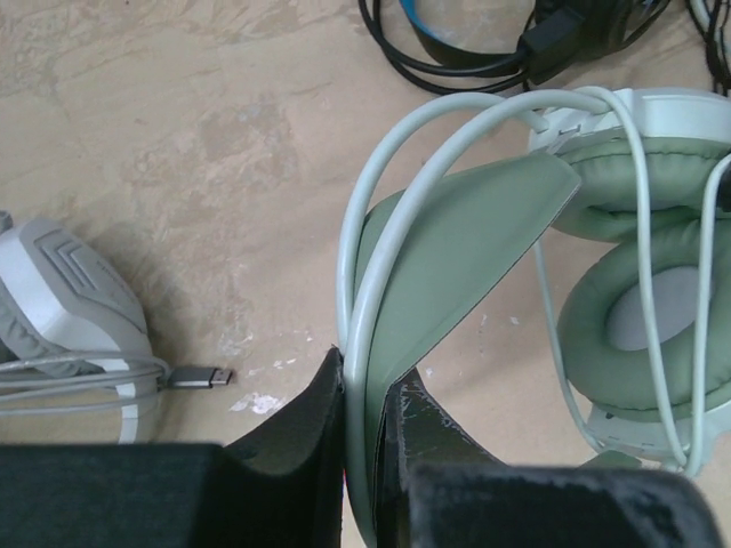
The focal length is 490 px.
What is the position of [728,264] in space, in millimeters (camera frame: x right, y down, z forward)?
(139, -4, 176)

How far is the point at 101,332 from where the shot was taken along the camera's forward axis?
32.0 centimetres

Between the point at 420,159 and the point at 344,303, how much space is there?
0.273 metres

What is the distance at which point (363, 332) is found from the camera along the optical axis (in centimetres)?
11.5

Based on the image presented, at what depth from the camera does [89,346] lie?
0.320m

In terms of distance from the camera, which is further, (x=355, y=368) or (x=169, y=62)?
(x=169, y=62)

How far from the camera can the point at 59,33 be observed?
1.486 feet

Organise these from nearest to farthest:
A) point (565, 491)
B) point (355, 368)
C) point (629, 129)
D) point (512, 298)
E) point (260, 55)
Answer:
1. point (565, 491)
2. point (355, 368)
3. point (629, 129)
4. point (512, 298)
5. point (260, 55)

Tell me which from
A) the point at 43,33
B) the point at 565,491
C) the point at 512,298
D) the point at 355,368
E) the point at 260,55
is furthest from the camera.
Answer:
the point at 43,33

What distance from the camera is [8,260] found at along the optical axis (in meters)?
0.307

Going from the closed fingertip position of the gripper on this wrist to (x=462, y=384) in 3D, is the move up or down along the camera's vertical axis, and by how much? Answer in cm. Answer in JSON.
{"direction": "down", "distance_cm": 5.2}

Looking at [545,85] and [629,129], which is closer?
[629,129]

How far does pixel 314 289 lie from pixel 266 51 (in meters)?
0.204

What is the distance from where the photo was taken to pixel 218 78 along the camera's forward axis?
16.42 inches

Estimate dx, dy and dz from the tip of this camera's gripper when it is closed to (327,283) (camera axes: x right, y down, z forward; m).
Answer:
(-0.033, -0.019, 0.224)

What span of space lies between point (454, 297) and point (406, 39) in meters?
0.338

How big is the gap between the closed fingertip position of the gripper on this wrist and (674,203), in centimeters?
13.7

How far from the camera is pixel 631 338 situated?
0.637ft

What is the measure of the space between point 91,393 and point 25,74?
287 millimetres

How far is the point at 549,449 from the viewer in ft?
1.069

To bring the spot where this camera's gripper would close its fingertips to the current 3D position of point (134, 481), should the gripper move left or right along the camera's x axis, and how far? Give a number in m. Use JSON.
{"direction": "left", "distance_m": 0.020}

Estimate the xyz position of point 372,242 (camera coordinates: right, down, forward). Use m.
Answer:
(0.002, -0.008, 0.128)

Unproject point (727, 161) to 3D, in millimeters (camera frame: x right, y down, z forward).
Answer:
(132, -41, 168)

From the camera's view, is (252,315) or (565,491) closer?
(565,491)

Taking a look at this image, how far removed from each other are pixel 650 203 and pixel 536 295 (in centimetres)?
16.2

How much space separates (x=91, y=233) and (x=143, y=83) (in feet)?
0.436

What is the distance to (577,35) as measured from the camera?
30.7cm
